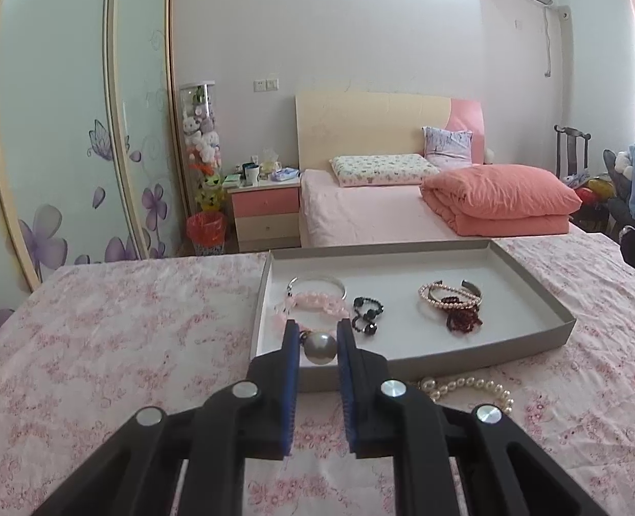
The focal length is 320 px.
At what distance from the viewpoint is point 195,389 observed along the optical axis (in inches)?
9.73

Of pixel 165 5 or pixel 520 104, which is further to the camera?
pixel 520 104

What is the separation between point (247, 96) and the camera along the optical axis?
1971mm

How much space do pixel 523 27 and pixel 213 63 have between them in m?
2.692

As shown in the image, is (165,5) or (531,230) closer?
(531,230)

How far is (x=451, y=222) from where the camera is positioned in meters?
1.295

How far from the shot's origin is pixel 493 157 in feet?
7.280

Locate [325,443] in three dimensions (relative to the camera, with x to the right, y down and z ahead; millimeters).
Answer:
(6, 137, 203)

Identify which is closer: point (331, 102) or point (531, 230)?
point (531, 230)

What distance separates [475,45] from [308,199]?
1.930 m

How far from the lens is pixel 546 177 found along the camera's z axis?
1.175m

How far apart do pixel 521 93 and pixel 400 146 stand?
1360mm

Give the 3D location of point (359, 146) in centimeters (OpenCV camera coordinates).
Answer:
(30.1, -79.6, 213.5)

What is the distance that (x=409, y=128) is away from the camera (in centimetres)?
210.4

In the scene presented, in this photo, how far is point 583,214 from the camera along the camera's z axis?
165.9 centimetres

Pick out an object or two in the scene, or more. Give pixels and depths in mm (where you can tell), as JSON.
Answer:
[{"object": "pink nightstand", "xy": [264, 211], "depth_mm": 2001}, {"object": "pink floral cloth", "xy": [115, 329], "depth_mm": 316}, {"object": "pink bead bracelet", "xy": [315, 303]}, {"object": "white pearl bracelet", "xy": [468, 387]}, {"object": "large grey pearl pendant", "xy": [318, 348], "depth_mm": 117}, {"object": "grey jewelry tray", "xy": [545, 336], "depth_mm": 239}]

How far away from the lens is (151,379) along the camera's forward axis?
0.252 metres

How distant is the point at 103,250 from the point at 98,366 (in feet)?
3.741
